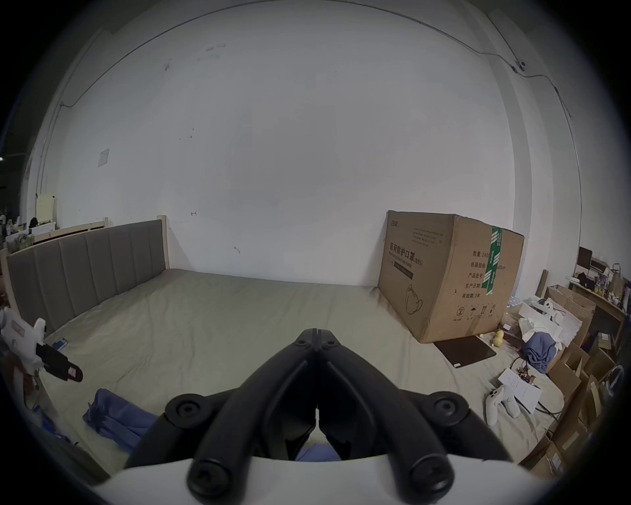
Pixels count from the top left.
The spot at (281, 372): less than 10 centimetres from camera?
yes
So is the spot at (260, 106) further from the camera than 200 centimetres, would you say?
no
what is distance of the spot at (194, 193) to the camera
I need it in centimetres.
The camera is 103.4 centimetres from the spot at (194, 193).
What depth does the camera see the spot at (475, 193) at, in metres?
1.047 metres.
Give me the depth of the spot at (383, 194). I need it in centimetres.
Estimated at 107.0 centimetres.
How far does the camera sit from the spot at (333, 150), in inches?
That's 39.6 inches.
